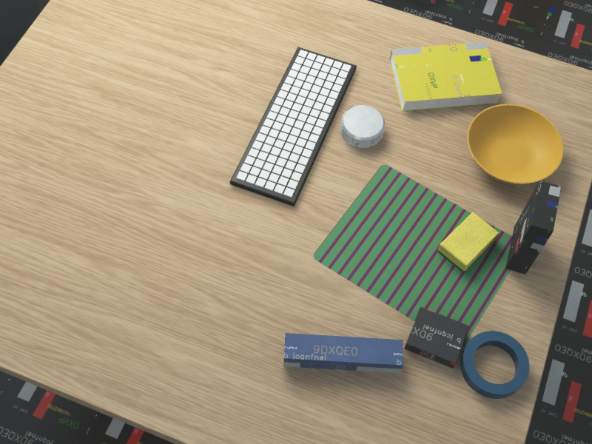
Input: Depth to the sponge at pixel [468, 242], please. Give it in m.
Output: 1.47 m
Input: Depth to the box at pixel [436, 337], please. Give it in m.
Output: 1.38 m
Input: Depth to pixel [89, 28], please. Give it in m.
Output: 1.72 m
Input: Depth to the bowl at pixel [515, 143], please. Give it in m.
Output: 1.61 m
